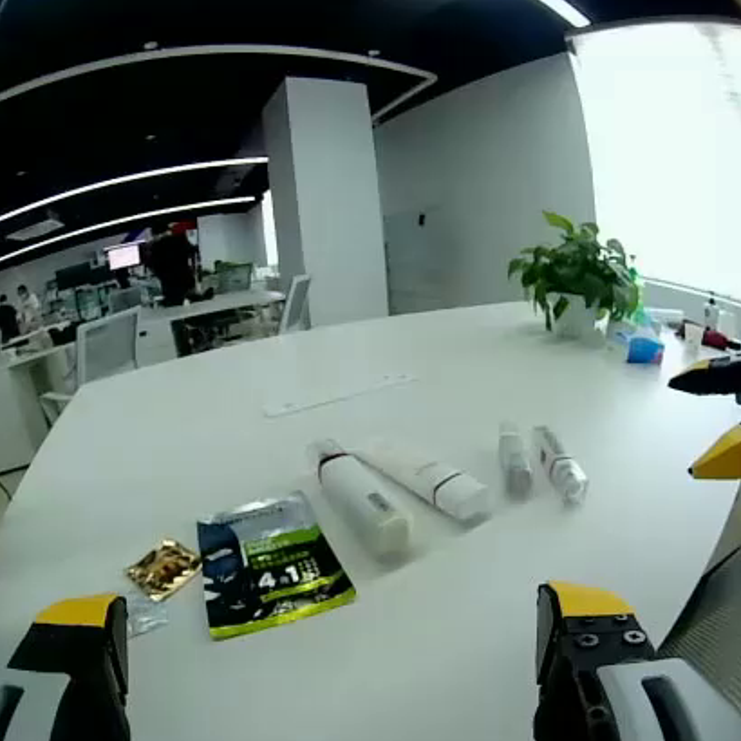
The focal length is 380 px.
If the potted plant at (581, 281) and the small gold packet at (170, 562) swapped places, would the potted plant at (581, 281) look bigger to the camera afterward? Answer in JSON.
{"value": "yes"}
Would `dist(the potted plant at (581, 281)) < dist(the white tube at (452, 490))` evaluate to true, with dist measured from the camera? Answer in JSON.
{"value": "no"}
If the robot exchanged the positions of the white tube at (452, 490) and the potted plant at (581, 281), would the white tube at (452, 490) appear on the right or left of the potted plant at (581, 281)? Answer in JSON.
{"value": "right"}
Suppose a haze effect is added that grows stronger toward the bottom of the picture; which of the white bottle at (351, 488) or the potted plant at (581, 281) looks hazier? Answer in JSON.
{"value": "the white bottle"}
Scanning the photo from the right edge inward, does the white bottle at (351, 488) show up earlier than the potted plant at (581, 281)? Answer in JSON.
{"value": "no"}
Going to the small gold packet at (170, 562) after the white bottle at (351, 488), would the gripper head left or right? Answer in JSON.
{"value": "left"}
